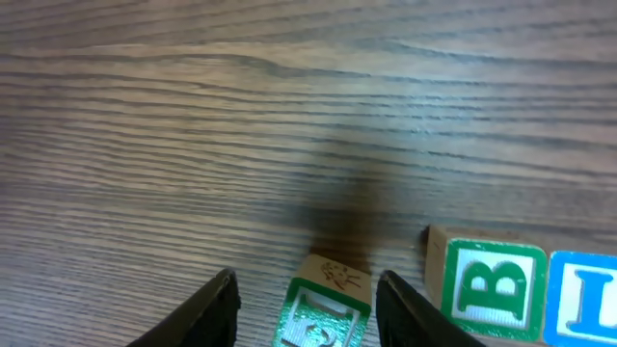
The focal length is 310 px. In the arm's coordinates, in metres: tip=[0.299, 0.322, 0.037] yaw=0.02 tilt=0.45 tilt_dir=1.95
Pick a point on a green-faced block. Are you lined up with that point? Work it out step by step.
Green-faced block: at (323, 313)
Spot straight below the gripper: (312, 271)
Offset right in the image ≈ 0.005 m
Offset up in the image ≈ -0.012 m
Image right, in the arm's axes = (cos(yaw), sin(yaw)) = (cos(0.02), sin(0.02)) = (1.000, 0.020)
Image up, in the arm's axes = (-sin(yaw), cos(yaw)) = (-0.020, 1.000)
Move = offset right × image right + offset up × image up = 0.005 × (1.000, 0.020) + (-0.012) × (-0.020, 1.000) = (0.005, -0.012) m
New position = tip + move = (0.299, 0.322) + (0.005, -0.012) = (0.304, 0.310) m
Length of the move = √(0.005² + (-0.012)²) = 0.013 m
Lined up (within 0.02 m)? 0.013 < 0.02, so yes
